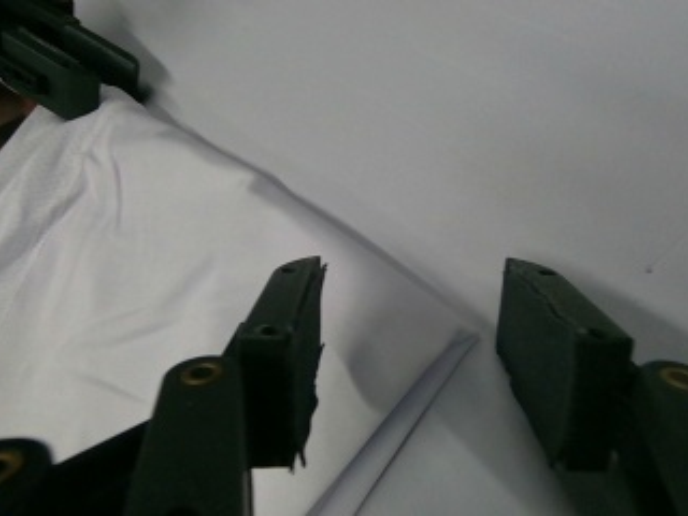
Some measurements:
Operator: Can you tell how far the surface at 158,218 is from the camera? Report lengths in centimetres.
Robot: 18.3 centimetres
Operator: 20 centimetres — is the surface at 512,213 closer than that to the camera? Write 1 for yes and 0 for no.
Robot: 1
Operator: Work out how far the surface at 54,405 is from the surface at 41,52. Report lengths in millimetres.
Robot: 139 millimetres
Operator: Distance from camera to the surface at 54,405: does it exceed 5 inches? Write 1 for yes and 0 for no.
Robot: 1
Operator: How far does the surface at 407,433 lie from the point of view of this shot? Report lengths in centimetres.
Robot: 11.0 centimetres
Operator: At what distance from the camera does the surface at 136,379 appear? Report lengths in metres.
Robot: 0.159 metres
